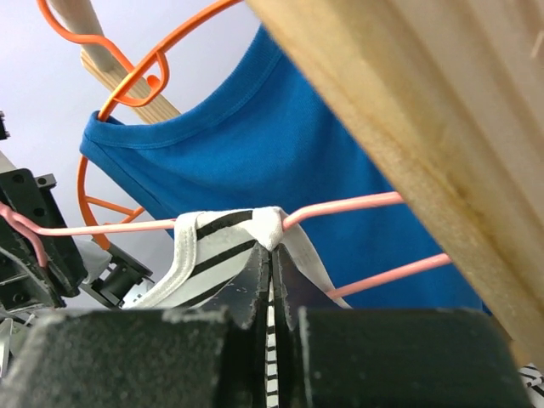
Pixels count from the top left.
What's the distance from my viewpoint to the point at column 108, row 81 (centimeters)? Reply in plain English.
The camera is 46.1 cm from the point at column 108, row 81.
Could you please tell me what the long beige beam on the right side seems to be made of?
It seems to be made of wood.
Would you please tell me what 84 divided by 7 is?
12
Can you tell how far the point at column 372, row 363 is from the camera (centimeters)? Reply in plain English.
It's 3.1 cm away.
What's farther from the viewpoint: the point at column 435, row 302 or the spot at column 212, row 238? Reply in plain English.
The point at column 435, row 302 lies farther out.
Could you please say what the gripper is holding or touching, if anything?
The striped garment on the pink hanger
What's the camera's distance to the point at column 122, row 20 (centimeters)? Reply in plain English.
Its depth is about 68.6 cm.
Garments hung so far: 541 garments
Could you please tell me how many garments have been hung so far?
541 garments
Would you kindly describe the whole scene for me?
A dark gripper in the foreground is at a white garment with black stripes, which is on a pink hanger. Behind it, a blue garment hangs on an orange hanger, with a pale wooden beam crossing the right side. Some black robotic-looking equipment is visible at the left against a light grey background.
